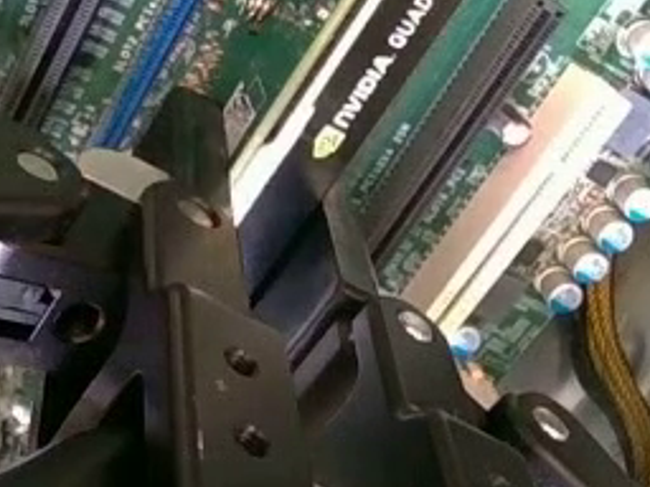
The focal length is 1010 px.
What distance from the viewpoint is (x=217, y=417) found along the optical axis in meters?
0.082

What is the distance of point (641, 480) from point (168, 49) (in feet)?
0.410

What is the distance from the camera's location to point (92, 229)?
0.110m

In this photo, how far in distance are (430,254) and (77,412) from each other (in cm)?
13.5

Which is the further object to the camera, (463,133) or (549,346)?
(549,346)

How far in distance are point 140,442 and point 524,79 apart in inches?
5.92

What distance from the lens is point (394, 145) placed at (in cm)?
21.8

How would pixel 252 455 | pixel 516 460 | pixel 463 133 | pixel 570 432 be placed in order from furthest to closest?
1. pixel 463 133
2. pixel 570 432
3. pixel 516 460
4. pixel 252 455

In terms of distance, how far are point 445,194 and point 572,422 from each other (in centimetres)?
10.3

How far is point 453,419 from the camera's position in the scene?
105mm

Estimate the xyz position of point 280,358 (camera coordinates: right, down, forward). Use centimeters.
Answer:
(-0.4, 1.1, 9.6)

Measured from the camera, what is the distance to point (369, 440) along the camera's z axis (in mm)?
110

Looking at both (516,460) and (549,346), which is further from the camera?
(549,346)

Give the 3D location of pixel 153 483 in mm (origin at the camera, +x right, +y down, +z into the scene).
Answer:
(-13, 19, 78)

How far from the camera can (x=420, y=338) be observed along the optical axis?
128mm

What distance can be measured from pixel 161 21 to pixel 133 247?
0.097m

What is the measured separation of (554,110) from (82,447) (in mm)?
152

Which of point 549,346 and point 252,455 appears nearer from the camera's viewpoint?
point 252,455

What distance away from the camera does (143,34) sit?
0.195 meters

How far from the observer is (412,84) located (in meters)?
0.211

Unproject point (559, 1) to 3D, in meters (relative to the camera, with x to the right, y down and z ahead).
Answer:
(0.047, -0.049, 0.208)

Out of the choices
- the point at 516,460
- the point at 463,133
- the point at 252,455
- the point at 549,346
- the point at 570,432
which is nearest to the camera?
the point at 252,455

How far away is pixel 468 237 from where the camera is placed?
221 millimetres
